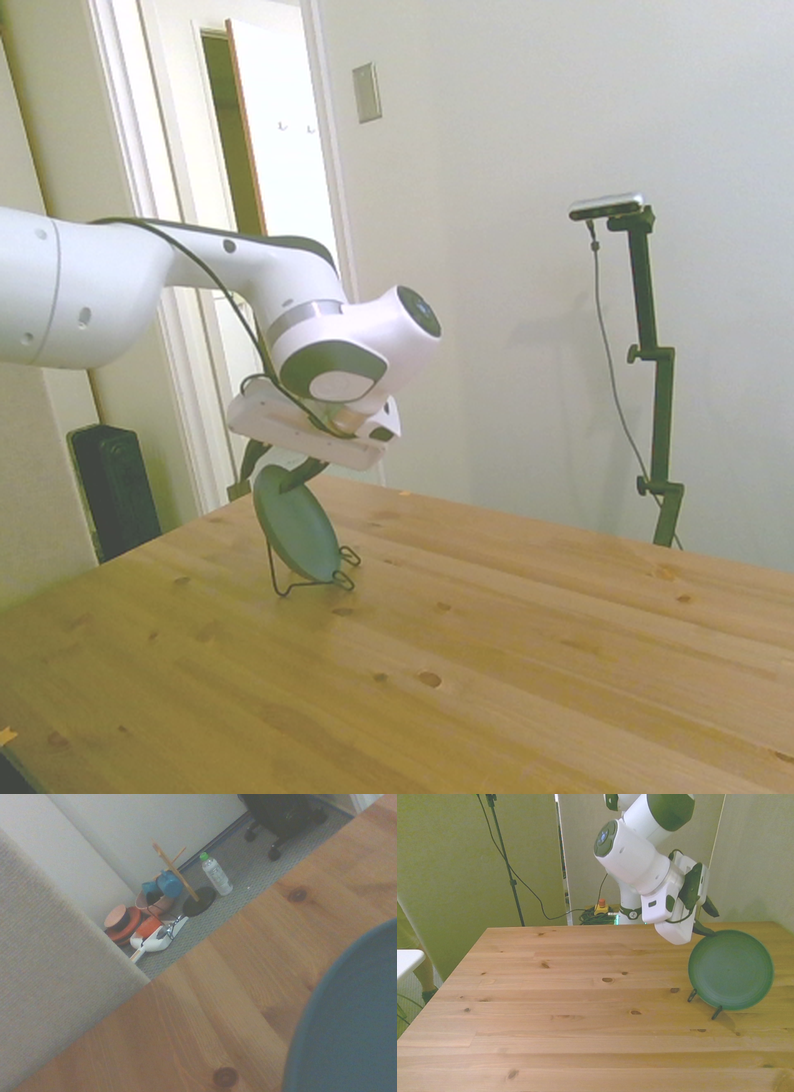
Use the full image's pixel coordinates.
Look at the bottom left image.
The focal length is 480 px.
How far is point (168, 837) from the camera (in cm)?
253.3
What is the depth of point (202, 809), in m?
2.513
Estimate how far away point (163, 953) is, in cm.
224.1
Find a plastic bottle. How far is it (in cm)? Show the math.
Pixel: (216, 875)
Endpoints: (202, 854), (228, 894)
Apparent size = sqrt((228 - 202)**2 + (894 - 854)**2) = 48 px
Physical size ~ 22.1 cm
Distance from the camera = focal length * physical size / apparent size = 480 * 22.1 / 48 = 221.0 cm
